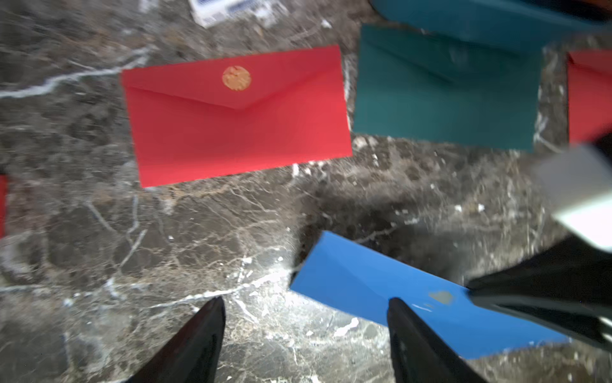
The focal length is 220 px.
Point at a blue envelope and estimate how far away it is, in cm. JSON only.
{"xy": [381, 285], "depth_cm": 18.6}
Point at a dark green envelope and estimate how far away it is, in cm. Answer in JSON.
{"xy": [444, 96], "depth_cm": 24.2}
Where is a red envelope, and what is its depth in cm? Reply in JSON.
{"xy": [238, 116], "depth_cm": 22.3}
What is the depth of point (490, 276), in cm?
15.7
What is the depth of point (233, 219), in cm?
22.6
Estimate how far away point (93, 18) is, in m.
0.208
